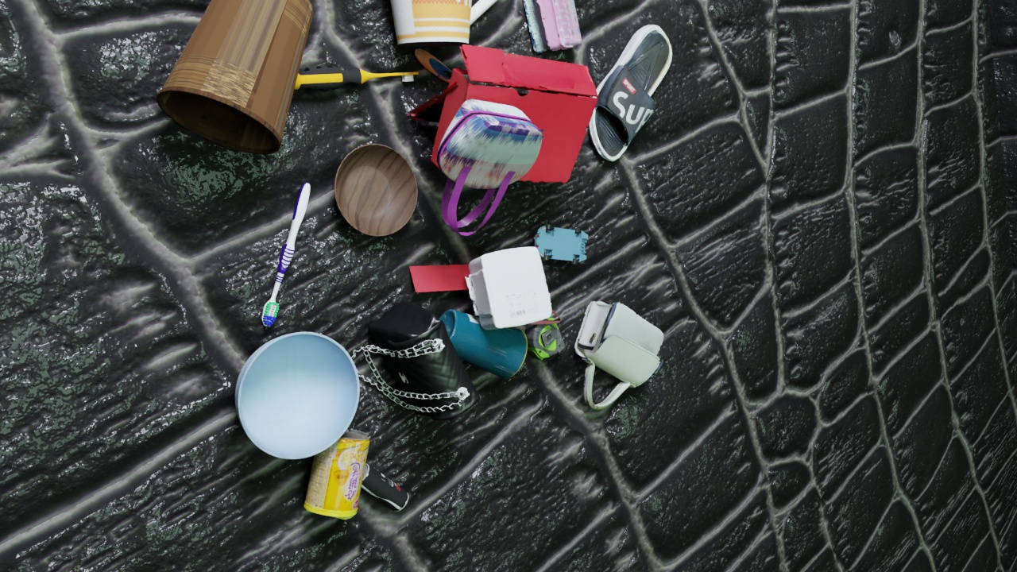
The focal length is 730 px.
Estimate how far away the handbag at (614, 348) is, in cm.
122.6
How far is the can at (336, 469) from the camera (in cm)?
93.5
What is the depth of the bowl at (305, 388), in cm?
88.7
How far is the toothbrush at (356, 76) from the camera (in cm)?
93.8
